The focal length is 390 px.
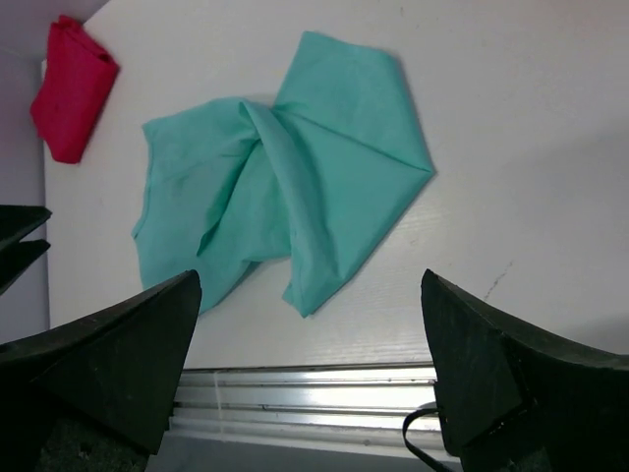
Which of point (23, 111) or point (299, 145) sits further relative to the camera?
point (23, 111)

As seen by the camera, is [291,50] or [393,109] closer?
[393,109]

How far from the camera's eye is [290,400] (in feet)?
1.525

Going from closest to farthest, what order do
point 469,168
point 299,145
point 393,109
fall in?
point 469,168 → point 393,109 → point 299,145

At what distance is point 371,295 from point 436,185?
134 mm

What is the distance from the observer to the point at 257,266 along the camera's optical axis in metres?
0.504

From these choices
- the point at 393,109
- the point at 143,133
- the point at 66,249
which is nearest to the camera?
the point at 393,109

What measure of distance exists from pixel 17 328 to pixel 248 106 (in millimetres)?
695

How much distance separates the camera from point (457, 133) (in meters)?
0.377

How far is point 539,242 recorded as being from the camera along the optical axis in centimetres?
33.6

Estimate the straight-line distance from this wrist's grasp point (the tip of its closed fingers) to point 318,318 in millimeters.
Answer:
312

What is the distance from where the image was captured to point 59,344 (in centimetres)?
7.8

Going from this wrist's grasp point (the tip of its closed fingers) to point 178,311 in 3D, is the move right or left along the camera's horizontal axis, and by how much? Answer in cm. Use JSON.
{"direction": "left", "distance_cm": 4.2}

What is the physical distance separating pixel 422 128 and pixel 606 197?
174mm

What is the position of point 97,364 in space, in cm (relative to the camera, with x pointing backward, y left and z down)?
(-8.3, 4.9, 2.8)

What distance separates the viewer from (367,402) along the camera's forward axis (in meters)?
0.413

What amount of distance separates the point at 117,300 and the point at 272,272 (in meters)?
0.351

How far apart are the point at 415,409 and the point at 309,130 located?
331 mm

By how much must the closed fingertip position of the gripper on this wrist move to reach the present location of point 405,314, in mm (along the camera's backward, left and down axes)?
(-247, -90, 64)

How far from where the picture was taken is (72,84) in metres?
0.754

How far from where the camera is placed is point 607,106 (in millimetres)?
314

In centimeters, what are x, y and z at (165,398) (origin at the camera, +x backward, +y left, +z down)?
(-11.8, 4.8, 5.1)

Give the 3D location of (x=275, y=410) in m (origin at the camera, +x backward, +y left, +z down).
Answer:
(-0.476, 0.058, 0.218)

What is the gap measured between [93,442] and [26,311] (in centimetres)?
90.7

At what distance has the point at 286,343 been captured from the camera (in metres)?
0.473

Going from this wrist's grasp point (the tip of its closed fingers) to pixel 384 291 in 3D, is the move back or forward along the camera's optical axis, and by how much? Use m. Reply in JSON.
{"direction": "forward", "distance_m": 0.260}
